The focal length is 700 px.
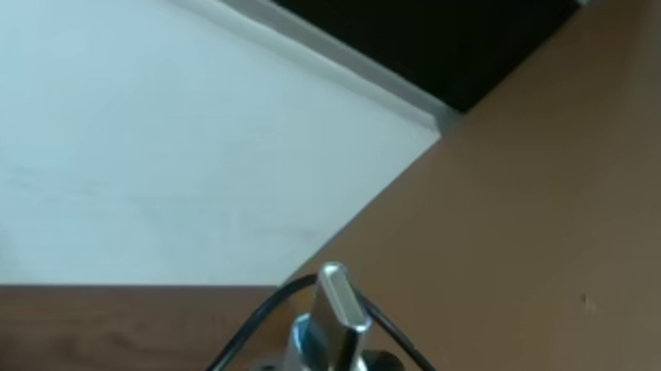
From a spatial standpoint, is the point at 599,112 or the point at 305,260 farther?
the point at 305,260

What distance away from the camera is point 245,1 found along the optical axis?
0.611 meters

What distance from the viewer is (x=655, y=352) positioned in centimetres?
83.9

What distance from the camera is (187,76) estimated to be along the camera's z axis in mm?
607

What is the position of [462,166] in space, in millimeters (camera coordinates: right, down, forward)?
(183, -27, 997)

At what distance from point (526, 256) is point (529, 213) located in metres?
0.056

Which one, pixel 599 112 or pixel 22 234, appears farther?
pixel 599 112

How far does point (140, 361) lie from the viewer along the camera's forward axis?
76.8 cm

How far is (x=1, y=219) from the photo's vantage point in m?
0.607

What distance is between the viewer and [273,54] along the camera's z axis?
65.2 centimetres

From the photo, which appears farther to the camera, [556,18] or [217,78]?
[556,18]

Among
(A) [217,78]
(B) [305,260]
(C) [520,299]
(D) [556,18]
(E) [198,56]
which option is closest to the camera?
(E) [198,56]

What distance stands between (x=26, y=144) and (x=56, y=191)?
80mm

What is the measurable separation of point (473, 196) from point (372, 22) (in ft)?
0.984

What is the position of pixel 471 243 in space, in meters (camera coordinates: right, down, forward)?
(0.191, 0.080, 0.975)

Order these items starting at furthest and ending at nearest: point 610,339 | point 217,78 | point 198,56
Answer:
point 610,339 → point 217,78 → point 198,56

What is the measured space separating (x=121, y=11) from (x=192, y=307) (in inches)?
19.51

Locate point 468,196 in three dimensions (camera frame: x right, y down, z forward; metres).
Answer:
(0.190, 0.015, 0.987)

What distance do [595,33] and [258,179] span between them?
0.476m

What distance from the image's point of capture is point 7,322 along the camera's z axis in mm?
660

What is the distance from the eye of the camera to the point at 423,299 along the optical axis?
1.003 metres

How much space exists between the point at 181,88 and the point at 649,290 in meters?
0.597

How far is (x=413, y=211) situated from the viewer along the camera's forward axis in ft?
3.375
